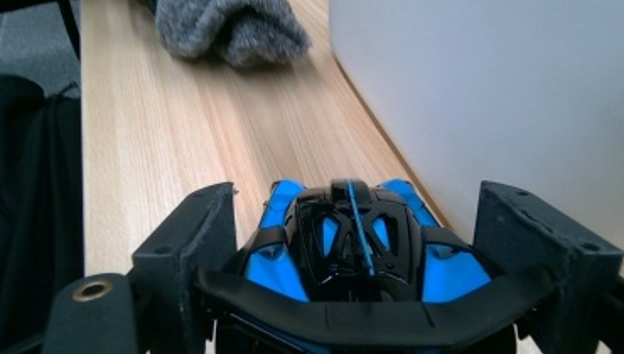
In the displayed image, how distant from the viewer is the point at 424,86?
0.190 m

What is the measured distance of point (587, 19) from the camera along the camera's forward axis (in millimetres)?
99

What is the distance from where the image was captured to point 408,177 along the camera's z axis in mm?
233

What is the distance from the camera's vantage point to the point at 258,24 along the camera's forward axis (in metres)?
0.252

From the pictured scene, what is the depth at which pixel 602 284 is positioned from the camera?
0.064 metres

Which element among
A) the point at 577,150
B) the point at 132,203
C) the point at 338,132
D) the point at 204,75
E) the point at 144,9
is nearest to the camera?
the point at 577,150

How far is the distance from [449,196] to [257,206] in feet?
0.361

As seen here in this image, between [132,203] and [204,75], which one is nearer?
[132,203]

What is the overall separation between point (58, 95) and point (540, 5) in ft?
1.396

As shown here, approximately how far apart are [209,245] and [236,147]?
17.4cm

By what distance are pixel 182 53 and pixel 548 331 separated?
0.904ft

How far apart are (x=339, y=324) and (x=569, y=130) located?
0.106m

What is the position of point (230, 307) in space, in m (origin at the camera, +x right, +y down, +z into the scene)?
(-0.015, 0.024, 0.067)

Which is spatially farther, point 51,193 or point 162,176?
point 51,193

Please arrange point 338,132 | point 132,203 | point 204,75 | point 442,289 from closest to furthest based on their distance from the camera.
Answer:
point 442,289
point 132,203
point 338,132
point 204,75

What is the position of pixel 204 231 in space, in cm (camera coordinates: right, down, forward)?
(-2.2, 1.1, 7.7)

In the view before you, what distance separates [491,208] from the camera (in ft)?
0.297

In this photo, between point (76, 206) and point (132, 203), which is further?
point (76, 206)

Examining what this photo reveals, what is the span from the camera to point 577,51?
106 millimetres

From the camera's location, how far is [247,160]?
0.789ft

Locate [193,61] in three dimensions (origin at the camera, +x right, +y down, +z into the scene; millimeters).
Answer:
(-97, -95, 304)

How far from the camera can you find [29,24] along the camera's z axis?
61.93 inches

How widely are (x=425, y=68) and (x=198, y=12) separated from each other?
0.576 feet
